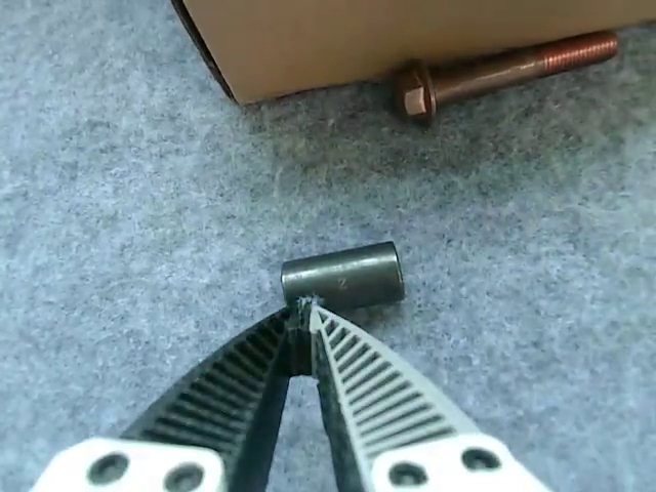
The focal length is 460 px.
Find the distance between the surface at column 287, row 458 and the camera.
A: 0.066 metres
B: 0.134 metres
B

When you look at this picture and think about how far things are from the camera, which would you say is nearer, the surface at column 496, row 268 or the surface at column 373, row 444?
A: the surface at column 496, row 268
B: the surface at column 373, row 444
B

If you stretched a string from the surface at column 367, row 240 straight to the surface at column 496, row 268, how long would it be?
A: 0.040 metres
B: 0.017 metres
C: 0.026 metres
A

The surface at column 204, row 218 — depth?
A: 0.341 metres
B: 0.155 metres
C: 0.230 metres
B

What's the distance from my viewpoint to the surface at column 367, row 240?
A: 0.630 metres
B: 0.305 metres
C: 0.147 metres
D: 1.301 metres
C

